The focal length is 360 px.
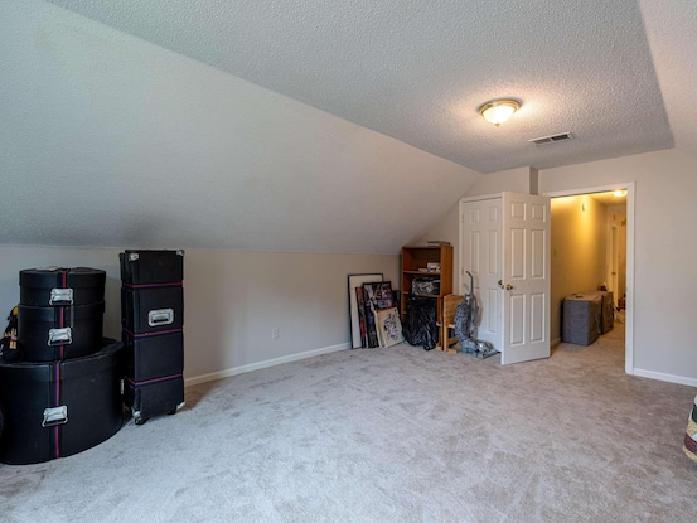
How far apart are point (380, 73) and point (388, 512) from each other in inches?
96.3

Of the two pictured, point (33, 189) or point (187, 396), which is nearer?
point (33, 189)

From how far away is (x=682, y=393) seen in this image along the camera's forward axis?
3126 mm

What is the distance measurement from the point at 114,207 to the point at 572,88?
3423 millimetres

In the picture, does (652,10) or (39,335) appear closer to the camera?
(652,10)

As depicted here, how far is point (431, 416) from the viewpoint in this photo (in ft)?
8.92

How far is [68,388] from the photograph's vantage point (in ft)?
7.47

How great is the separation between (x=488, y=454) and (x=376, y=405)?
1.00 meters

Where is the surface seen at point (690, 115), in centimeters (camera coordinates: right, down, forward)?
(239, -102, 240)

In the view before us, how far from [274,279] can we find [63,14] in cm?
276

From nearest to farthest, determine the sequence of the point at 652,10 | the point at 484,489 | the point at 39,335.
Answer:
1. the point at 652,10
2. the point at 484,489
3. the point at 39,335

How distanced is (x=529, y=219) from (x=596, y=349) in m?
2.06

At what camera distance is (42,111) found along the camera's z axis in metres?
2.08

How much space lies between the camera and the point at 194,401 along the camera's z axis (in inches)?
120

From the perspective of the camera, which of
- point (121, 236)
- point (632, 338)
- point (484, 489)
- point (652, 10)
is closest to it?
point (652, 10)

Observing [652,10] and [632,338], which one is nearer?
[652,10]

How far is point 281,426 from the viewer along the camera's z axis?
259 centimetres

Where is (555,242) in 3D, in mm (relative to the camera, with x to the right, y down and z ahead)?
(2980, -272, 5019)

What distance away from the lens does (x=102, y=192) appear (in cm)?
266

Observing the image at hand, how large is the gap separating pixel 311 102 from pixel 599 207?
20.9ft

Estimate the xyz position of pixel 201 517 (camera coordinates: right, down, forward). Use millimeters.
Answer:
(-689, 1201, 1708)

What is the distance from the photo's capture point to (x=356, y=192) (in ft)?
12.5

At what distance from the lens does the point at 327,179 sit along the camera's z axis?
3.47 metres
